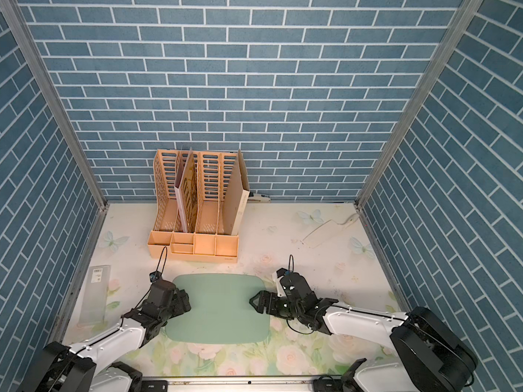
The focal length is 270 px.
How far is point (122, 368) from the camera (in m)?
0.666
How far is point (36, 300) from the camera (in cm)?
83.5
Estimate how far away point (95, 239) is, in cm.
113.0
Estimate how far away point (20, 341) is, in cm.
76.4
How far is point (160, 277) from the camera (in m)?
0.821
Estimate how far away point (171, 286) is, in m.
0.723
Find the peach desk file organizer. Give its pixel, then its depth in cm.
(197, 207), 106.1 cm
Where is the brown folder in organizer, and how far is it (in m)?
(187, 205), 0.956 m
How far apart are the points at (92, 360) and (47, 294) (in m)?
0.542
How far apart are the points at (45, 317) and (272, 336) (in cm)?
73.2
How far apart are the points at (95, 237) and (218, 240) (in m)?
0.535
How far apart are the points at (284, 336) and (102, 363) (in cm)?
56.2
